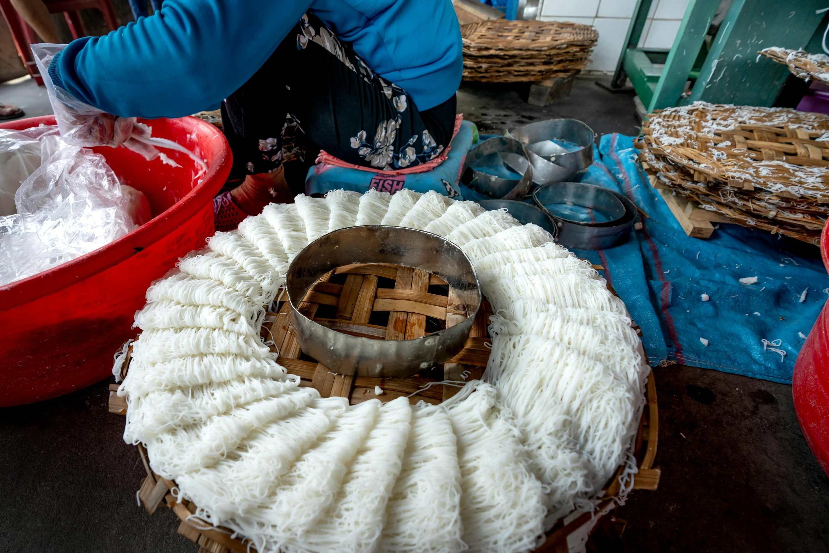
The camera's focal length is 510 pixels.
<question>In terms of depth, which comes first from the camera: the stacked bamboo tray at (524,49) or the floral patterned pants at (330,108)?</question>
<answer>floral patterned pants</answer>
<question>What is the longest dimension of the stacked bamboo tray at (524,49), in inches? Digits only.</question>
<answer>20.8</answer>
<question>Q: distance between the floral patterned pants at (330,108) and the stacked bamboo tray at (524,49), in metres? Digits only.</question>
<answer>1.244</answer>
